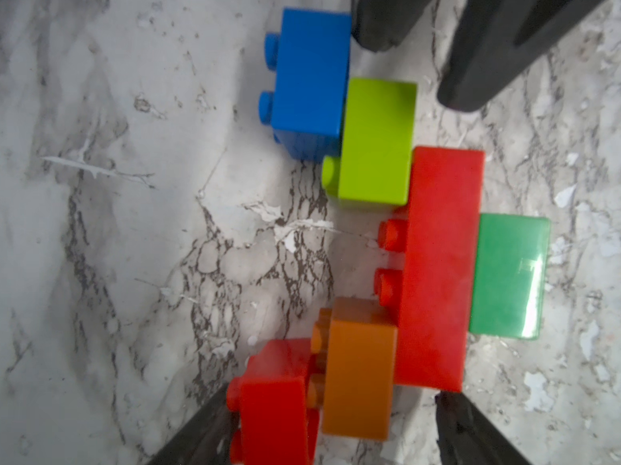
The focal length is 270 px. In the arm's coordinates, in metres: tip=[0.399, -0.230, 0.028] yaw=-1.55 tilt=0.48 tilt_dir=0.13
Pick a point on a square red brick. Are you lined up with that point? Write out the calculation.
Square red brick: pixel (277, 412)
Spot straight below the gripper: (336, 394)
Offset right in the image ≈ -0.015 m
Offset up in the image ≈ 0.006 m, ignoring height (the point only appears below the landing spot because of the viewpoint)
Image right, in the arm's axes = (cos(yaw), sin(yaw)) = (cos(-1.55), sin(-1.55)) = (0.021, -1.000)
Image up, in the arm's axes = (-sin(yaw), cos(yaw)) = (1.000, 0.021)
Move = offset right × image right + offset up × image up = -0.015 × (0.021, -1.000) + 0.006 × (1.000, 0.021) = (0.006, 0.015) m
New position = tip + move = (0.399, -0.230) + (0.006, 0.015) = (0.405, -0.215) m
Distance to move = √(0.006² + 0.015²) = 0.016 m
Lined up (within 0.02 m)? 0.016 < 0.02, so yes
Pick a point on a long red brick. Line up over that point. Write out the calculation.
Long red brick: pixel (438, 264)
Spot straight below the gripper: (336, 394)
Offset right in the image ≈ 0.031 m
Offset up in the image ≈ 0.044 m
Image right, in the arm's axes = (cos(yaw), sin(yaw)) = (cos(-1.55), sin(-1.55)) = (0.021, -1.000)
Image up, in the arm's axes = (-sin(yaw), cos(yaw)) = (1.000, 0.021)
Move = offset right × image right + offset up × image up = 0.031 × (0.021, -1.000) + 0.044 × (1.000, 0.021) = (0.045, -0.030) m
New position = tip + move = (0.399, -0.230) + (0.045, -0.030) = (0.444, -0.260) m
Distance to move = √(0.045² + (-0.030)²) = 0.054 m
Already lined up (within 0.02 m)? 0.054 ≥ 0.02, so no
